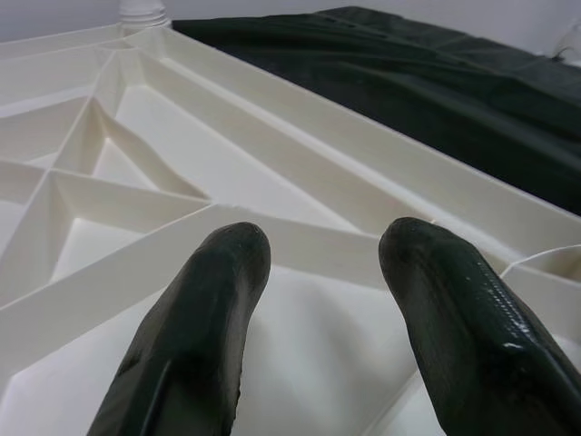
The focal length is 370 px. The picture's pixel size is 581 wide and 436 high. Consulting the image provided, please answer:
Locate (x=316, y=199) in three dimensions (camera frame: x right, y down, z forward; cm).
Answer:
(1.3, -0.8, 21.3)

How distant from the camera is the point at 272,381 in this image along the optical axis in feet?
0.44

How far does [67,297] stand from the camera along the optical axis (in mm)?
139

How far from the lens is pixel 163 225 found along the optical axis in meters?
0.16

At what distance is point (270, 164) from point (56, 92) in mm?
205

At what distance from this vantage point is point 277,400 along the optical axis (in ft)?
0.42

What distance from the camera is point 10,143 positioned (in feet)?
0.73

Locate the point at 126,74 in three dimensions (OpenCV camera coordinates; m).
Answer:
(-0.149, -0.122, 0.323)

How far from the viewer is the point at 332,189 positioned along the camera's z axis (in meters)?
0.21

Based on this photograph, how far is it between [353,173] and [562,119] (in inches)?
8.47

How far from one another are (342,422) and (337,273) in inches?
2.50

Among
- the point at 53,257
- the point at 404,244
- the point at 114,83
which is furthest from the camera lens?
the point at 114,83

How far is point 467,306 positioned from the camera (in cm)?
6.1

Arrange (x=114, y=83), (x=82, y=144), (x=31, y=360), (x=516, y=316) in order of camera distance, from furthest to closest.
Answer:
(x=114, y=83) > (x=82, y=144) > (x=31, y=360) > (x=516, y=316)

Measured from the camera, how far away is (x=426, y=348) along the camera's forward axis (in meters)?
0.07

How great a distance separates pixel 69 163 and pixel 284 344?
0.521ft

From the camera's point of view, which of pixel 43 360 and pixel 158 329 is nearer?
pixel 158 329

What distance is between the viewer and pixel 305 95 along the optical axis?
0.24m

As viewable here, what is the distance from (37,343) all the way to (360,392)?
0.12 meters

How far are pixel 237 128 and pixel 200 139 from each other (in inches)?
1.09

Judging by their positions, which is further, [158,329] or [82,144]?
[82,144]

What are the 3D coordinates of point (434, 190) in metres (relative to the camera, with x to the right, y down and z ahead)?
(0.074, -0.012, 0.195)

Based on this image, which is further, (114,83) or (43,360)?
(114,83)
